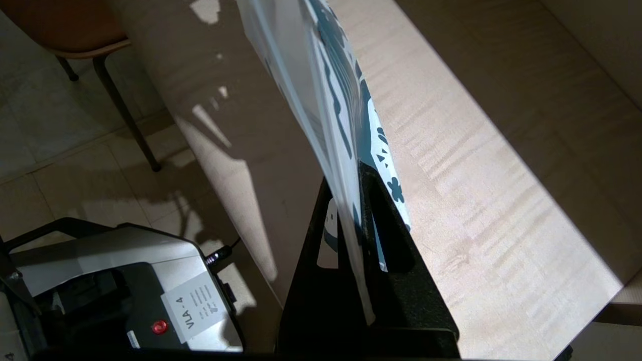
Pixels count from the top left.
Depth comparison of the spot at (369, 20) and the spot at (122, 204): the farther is the spot at (122, 204).
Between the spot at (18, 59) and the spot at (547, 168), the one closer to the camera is the spot at (547, 168).
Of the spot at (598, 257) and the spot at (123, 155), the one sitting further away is the spot at (123, 155).
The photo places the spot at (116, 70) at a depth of 103 centimetres.
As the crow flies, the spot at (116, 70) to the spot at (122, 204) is 45 centimetres.
